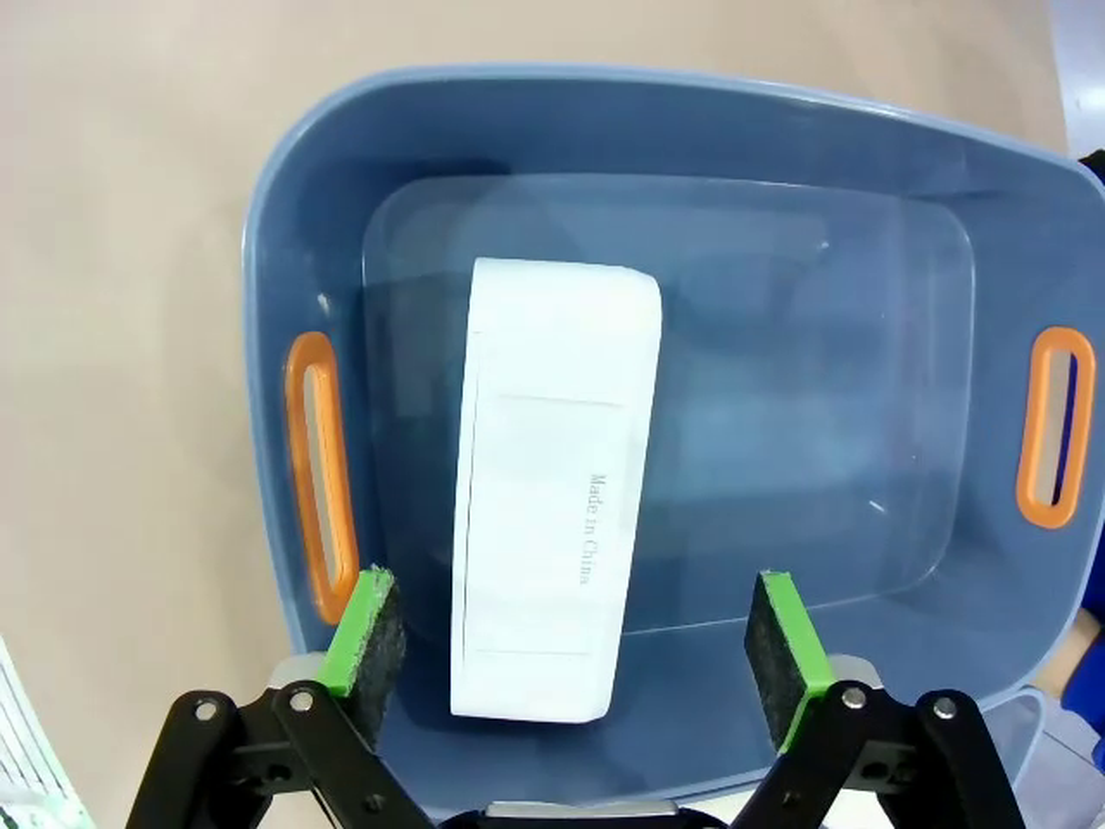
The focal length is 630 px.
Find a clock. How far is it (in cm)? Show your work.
Location: (553, 484)
Edge pixels: (455, 484), (640, 499)
Apparent span = sqrt((640 - 455)^2 + (499 - 484)^2) = 186 px
Physical span: about 4.7 cm
Depth = focal length * physical span / apparent span = 630 * 4.7 / 186 = 15.9 cm
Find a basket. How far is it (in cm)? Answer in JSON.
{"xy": [691, 123], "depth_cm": 15.5}
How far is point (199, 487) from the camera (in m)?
0.227
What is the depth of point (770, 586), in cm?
12.7
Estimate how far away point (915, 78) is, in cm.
22.3
